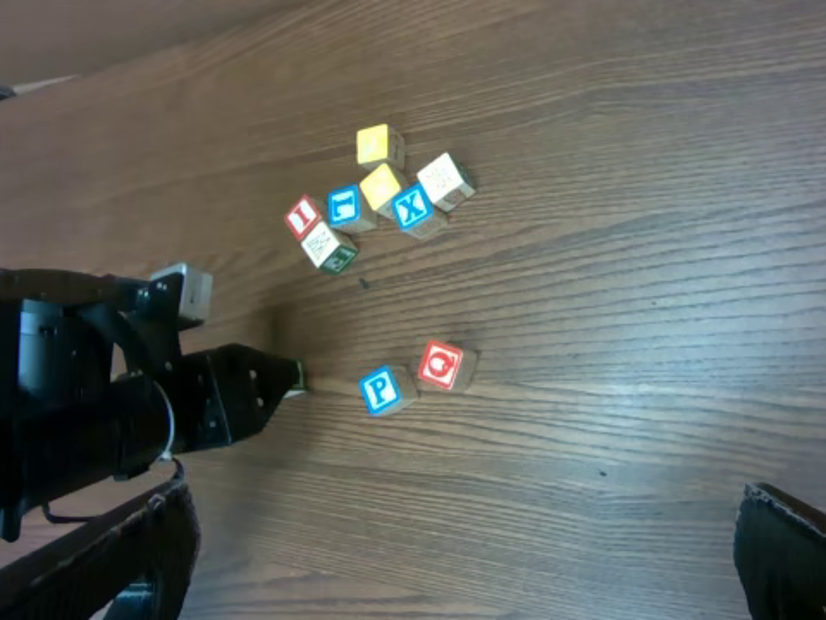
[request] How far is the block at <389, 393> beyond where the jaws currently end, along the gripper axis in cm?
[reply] 28.6 cm.
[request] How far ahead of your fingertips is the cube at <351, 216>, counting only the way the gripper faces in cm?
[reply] 37.9 cm.
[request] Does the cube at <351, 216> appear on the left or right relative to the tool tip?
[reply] Left.
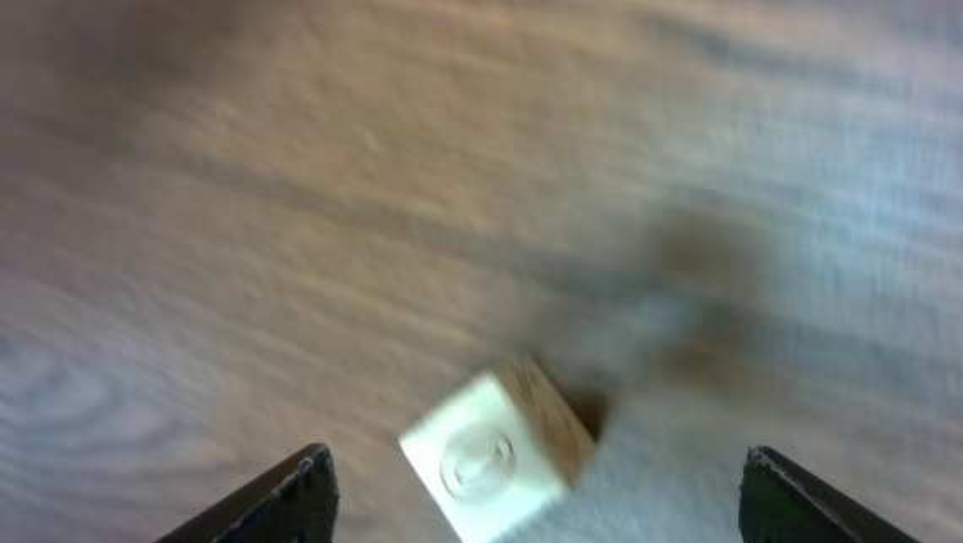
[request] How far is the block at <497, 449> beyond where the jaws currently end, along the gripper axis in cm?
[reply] 2.0 cm.
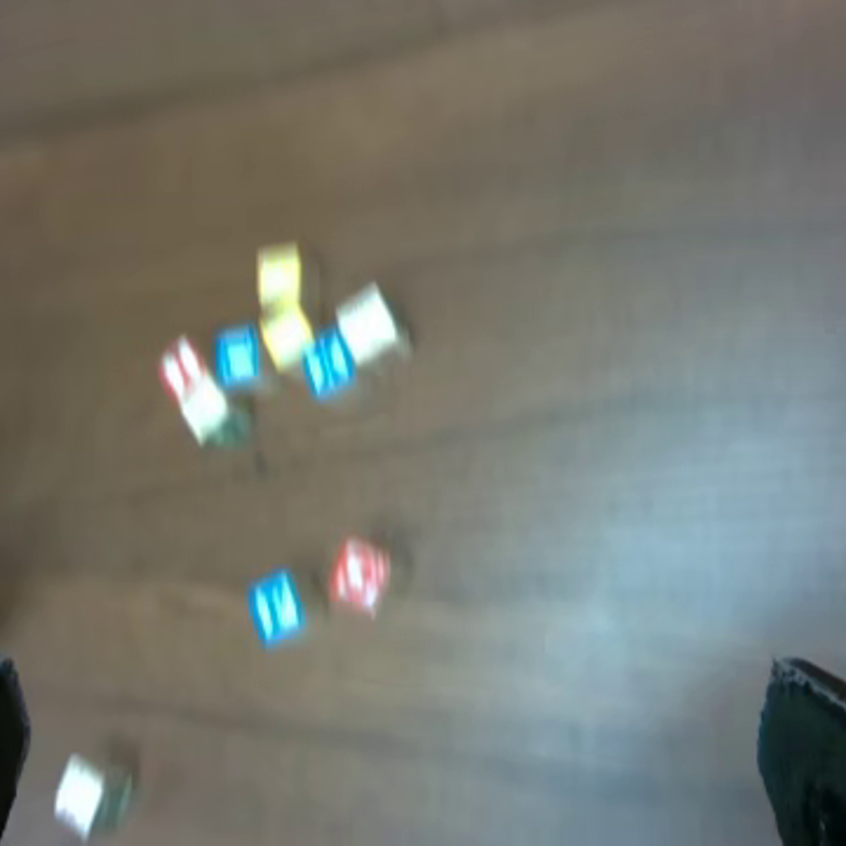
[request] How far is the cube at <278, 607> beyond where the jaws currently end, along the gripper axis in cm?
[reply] 27.7 cm.
